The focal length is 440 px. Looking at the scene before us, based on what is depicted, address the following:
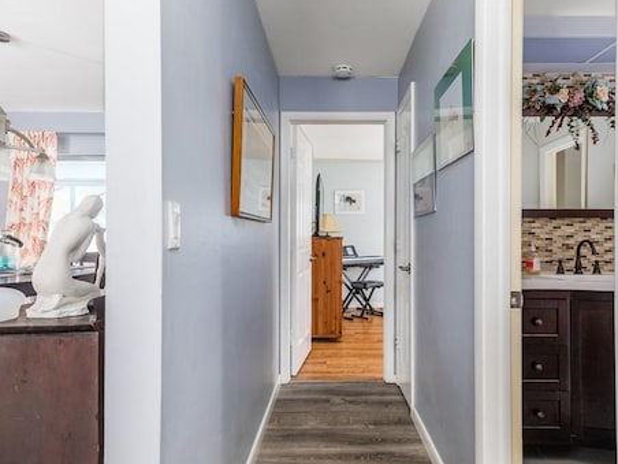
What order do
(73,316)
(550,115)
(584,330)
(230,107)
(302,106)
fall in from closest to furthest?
(73,316) < (230,107) < (584,330) < (550,115) < (302,106)

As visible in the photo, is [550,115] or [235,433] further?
[550,115]

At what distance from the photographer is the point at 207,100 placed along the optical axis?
1396mm

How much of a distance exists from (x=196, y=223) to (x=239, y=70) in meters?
0.96

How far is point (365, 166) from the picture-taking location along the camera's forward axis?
21.3 ft

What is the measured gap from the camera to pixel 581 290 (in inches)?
79.7

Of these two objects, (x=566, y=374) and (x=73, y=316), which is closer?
(x=73, y=316)

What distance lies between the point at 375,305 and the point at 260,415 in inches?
162

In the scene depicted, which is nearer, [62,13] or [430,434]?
[430,434]

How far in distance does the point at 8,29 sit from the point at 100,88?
110cm

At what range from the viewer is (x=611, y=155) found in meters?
2.42

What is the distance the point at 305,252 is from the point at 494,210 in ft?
8.25

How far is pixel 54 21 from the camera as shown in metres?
2.77

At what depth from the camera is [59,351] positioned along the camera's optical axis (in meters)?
1.00

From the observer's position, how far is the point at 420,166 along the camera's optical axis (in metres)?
2.49

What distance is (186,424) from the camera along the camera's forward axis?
1.19 m

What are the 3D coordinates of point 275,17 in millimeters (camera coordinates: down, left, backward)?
(-1217, 186, -2499)

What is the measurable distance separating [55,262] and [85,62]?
9.57 ft

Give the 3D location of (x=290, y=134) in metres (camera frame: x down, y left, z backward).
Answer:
(-0.77, 0.14, -3.46)

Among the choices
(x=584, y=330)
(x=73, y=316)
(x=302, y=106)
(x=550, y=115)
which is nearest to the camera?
(x=73, y=316)

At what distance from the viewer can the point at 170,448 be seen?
1.05 m

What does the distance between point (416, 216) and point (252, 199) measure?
1.12 metres

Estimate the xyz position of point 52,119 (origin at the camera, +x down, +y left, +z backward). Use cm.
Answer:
(-117, 268, -472)
